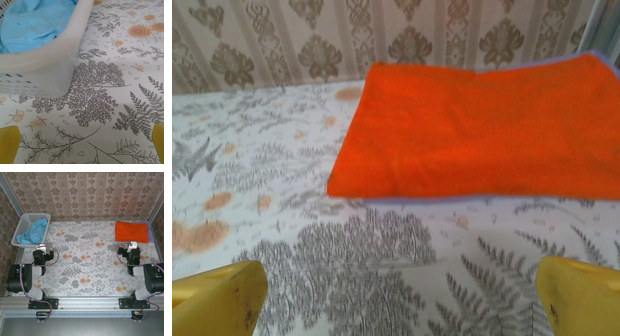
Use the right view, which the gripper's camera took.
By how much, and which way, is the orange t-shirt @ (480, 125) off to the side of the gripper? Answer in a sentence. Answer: The lateral move that lines the hand up with the orange t-shirt @ (480, 125) is 7.2 centimetres to the right.
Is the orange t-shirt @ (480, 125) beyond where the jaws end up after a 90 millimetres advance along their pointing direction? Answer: yep
